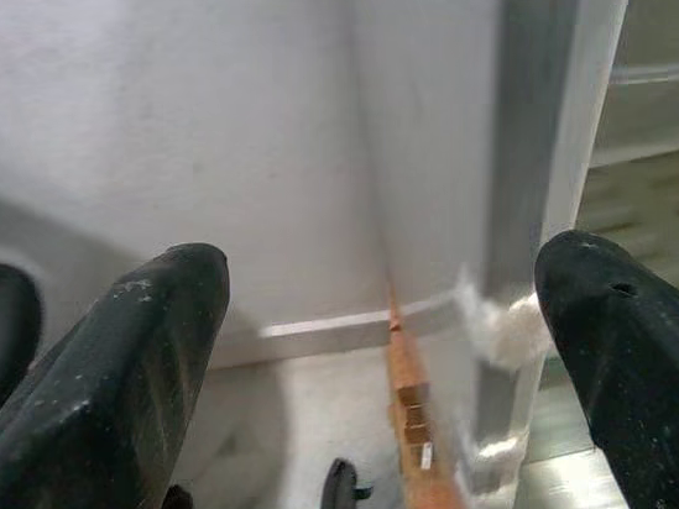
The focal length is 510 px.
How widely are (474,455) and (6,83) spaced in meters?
0.62

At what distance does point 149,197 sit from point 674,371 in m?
0.71

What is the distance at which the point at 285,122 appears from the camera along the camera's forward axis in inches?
24.30

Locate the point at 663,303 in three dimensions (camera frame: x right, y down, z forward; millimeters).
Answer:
(45, 7, 67)

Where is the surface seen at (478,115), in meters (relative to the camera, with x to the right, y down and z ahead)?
(0.039, -0.039, 0.137)

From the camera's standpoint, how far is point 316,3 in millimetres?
515

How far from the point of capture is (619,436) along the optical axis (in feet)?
0.24

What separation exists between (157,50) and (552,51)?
1.739ft

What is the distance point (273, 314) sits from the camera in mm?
872

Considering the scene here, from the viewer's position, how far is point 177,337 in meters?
0.07

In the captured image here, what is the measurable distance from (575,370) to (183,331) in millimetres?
66

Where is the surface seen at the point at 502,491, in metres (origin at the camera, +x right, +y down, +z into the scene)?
(0.110, 0.160, 0.334)

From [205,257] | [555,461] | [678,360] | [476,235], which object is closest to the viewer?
[678,360]

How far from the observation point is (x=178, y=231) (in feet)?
2.42

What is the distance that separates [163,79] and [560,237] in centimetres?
57.2

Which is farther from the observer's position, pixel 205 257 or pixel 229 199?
pixel 229 199

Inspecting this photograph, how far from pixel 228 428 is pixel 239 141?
521mm

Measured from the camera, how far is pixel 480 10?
119mm

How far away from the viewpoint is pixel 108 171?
0.66 meters

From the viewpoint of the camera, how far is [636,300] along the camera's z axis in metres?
0.07

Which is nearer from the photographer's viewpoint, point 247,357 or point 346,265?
point 346,265

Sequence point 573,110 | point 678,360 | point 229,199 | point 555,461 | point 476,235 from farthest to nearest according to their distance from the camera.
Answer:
point 229,199, point 555,461, point 476,235, point 573,110, point 678,360

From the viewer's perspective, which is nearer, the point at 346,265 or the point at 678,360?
the point at 678,360
